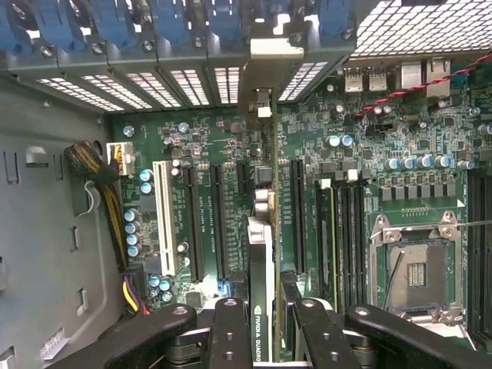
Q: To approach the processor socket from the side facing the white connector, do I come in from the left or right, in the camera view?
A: left
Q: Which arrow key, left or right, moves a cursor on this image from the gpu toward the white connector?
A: left
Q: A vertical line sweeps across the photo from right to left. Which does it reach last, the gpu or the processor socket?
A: the gpu
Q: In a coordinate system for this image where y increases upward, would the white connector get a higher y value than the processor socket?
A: yes
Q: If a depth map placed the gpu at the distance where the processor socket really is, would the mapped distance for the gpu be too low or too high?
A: too high
